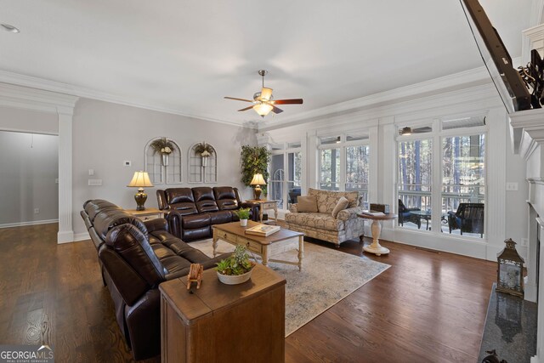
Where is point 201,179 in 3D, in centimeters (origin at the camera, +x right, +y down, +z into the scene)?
(-187, -5, 623)

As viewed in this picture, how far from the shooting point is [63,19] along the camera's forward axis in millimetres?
2520

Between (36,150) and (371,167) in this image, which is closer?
(371,167)

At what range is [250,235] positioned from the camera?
122 inches

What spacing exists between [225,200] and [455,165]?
15.1ft

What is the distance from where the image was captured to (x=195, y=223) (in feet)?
14.6

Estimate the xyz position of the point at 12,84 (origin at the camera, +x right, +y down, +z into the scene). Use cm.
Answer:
(-438, -164, 395)

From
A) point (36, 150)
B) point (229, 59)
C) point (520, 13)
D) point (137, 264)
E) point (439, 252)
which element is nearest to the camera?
point (137, 264)

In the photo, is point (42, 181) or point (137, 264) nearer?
point (137, 264)

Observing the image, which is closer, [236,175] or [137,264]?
[137,264]

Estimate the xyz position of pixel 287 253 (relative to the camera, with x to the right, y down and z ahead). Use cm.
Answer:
(25, 116, 376)

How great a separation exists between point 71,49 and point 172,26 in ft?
5.31

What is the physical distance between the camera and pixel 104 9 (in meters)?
2.36

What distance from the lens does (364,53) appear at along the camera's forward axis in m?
3.08

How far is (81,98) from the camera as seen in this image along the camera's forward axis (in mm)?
4551

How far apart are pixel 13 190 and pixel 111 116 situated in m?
3.74

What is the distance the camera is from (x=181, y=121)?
5828 millimetres

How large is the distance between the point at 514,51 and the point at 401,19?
5.87 feet

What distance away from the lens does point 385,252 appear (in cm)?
384

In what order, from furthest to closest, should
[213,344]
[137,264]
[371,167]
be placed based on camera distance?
[371,167]
[137,264]
[213,344]

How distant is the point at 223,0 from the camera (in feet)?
7.23

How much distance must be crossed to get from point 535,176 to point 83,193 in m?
6.29

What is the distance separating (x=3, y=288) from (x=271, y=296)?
3349 millimetres
